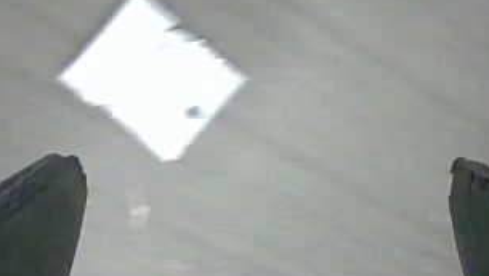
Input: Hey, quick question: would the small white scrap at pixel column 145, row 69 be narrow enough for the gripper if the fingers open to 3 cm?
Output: No.
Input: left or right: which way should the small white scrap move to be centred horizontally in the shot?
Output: Right.
